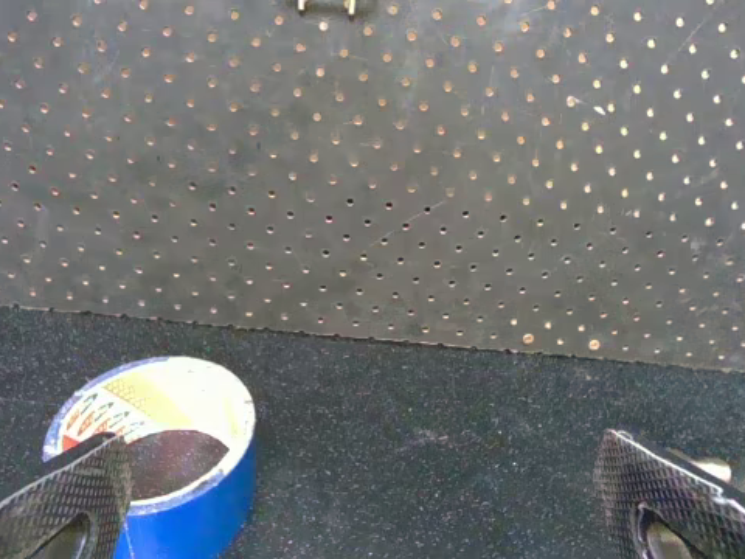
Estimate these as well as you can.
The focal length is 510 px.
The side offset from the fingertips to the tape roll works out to 0.108 m left.
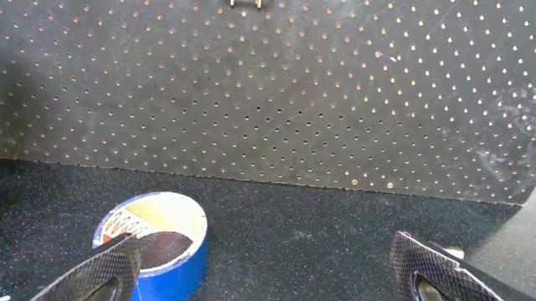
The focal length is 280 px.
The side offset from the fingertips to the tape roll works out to 0.108 m left.
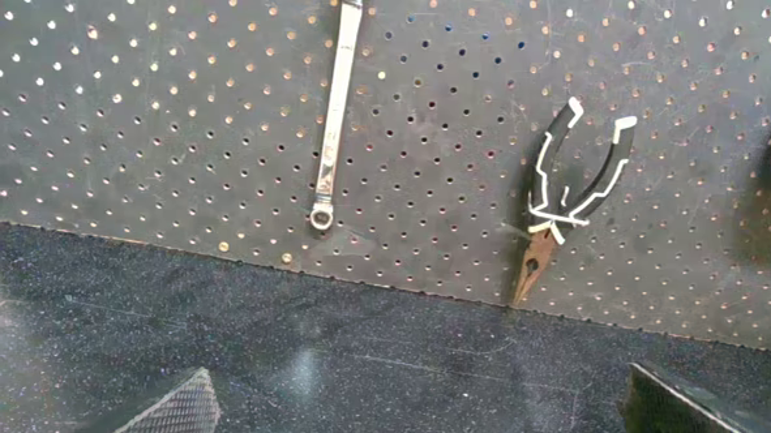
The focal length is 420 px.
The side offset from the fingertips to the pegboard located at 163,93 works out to 0.189 m left.
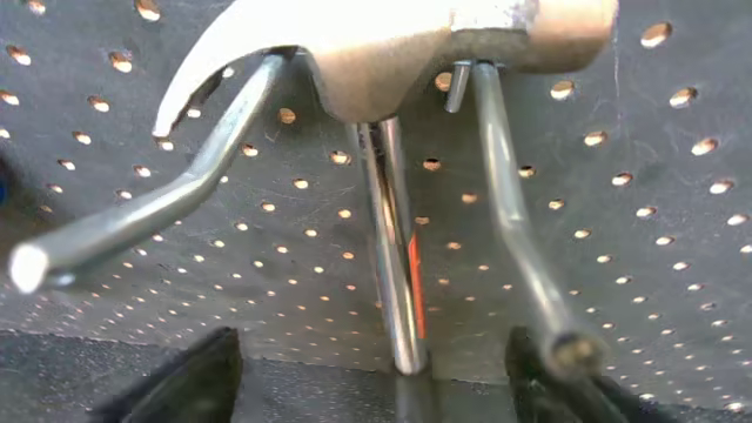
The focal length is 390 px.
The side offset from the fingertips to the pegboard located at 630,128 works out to 0.063 m right.
